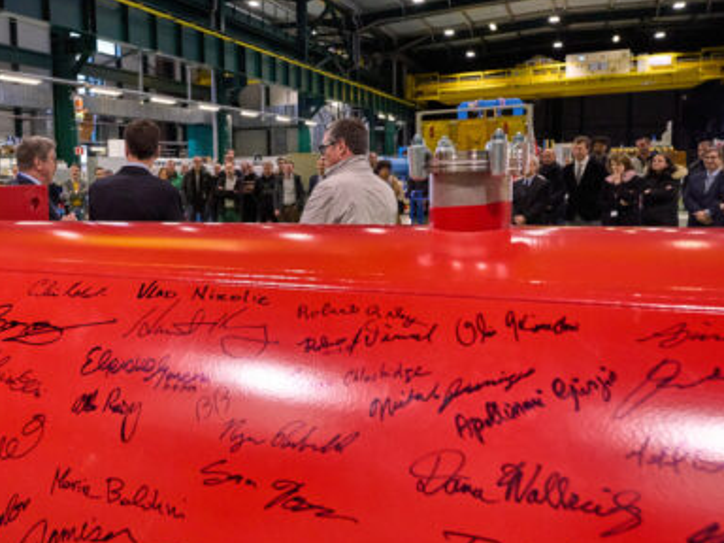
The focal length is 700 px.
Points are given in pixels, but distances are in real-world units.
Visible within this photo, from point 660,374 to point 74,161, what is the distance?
10479mm

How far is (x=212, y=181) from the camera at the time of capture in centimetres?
1269

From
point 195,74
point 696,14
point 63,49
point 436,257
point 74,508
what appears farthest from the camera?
point 696,14

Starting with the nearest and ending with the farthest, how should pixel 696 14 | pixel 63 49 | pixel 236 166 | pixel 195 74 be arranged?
pixel 63 49 → pixel 236 166 → pixel 195 74 → pixel 696 14

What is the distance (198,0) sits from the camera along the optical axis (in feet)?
44.1

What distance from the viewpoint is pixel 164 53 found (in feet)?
36.3

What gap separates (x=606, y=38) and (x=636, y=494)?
3486 cm

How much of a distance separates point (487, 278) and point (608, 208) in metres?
7.96

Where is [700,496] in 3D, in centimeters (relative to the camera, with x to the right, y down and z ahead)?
(29, 20, 74)

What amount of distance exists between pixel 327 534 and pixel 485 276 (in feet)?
1.29

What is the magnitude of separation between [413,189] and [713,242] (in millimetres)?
11695

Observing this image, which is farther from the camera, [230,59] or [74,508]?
[230,59]

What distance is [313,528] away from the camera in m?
0.80

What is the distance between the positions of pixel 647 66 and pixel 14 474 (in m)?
28.0

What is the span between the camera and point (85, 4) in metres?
9.16

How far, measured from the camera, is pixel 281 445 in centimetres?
84

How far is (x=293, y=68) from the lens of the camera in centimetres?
1642

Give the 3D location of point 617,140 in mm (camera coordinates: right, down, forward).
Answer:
(10900, -6033, 35106)

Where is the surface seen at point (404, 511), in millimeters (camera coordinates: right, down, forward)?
(34, 253, 789)

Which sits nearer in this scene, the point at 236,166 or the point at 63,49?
the point at 63,49

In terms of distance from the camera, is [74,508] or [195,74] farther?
[195,74]

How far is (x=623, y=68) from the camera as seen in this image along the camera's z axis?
82.1 ft

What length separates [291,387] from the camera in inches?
34.9
